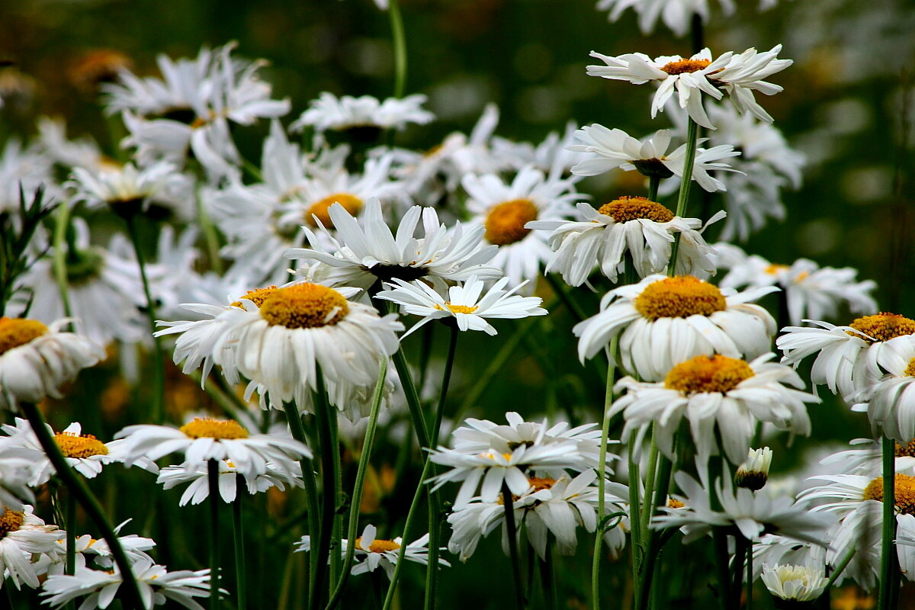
| the yellow disc floret at (679, 298) distance from lens (metres) | 0.399 |
| the spot at (462, 246) range from camera (metres) | 0.457 |
| depth of the white daisy flower at (396, 248) (metres) | 0.447 |
| camera range to the flower head in profile at (676, 325) (metres) | 0.394 |
| the spot at (299, 306) depth estimate (metres) | 0.398 |
| the spot at (295, 314) camera distance (metres) | 0.398 |
